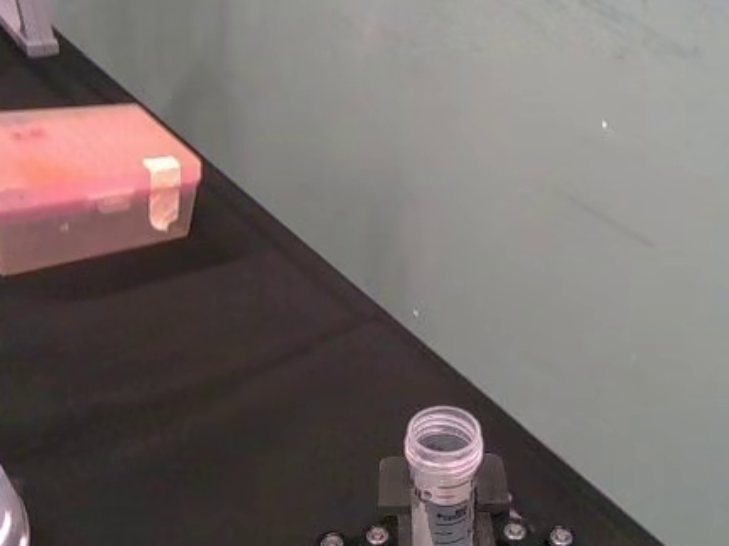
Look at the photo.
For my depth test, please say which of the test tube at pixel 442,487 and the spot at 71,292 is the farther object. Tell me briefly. My answer is the spot at 71,292.
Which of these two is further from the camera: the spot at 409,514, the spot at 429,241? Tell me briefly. The farther one is the spot at 429,241.
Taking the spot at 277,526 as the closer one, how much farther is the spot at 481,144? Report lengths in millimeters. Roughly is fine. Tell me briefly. It's 454 millimetres farther away.
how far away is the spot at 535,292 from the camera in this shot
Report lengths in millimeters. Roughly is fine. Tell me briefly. Close to 752 millimetres.
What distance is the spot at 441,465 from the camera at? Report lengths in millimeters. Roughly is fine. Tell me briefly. Depth: 145 millimetres.
